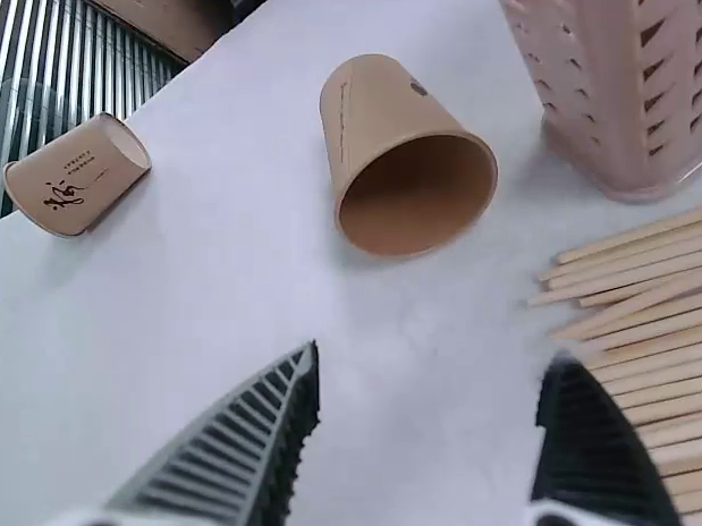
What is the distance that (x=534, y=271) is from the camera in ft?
0.697

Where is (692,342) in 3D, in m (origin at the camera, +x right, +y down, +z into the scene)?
(0.113, 0.027, 0.175)

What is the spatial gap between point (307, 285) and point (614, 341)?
140 mm

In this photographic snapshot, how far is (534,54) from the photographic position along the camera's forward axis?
186mm

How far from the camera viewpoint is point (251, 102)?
1.068 feet

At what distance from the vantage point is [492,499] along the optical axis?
7.70 inches

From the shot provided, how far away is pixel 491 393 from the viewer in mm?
206

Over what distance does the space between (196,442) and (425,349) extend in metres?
0.141

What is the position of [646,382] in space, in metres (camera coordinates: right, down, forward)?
(0.100, 0.040, 0.178)

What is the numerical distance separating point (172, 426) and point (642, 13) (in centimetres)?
27.2

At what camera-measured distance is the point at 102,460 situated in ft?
0.975

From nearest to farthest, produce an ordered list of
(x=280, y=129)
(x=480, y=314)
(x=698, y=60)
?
(x=698, y=60), (x=480, y=314), (x=280, y=129)

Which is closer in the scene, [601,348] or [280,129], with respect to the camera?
[601,348]

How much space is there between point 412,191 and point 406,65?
7.5 centimetres

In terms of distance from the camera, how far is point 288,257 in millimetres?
276

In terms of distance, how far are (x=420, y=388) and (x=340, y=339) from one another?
0.150ft

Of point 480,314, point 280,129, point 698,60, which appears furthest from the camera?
point 280,129

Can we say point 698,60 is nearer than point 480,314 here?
Yes

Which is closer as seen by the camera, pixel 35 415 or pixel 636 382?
pixel 636 382

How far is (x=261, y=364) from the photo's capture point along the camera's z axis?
0.264 m

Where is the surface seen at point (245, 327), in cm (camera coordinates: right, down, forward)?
(-5.7, 3.5, 27.6)

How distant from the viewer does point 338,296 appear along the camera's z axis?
0.254m

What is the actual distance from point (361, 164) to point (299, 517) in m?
0.157
